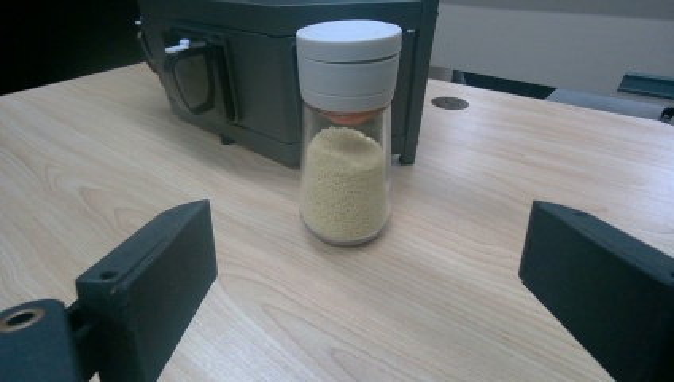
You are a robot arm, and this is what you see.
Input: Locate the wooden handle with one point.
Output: wooden handle not found
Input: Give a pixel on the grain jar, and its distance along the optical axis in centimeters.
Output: column 347, row 132, 21.4 centimeters
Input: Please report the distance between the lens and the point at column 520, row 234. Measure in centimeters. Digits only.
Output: 27.2
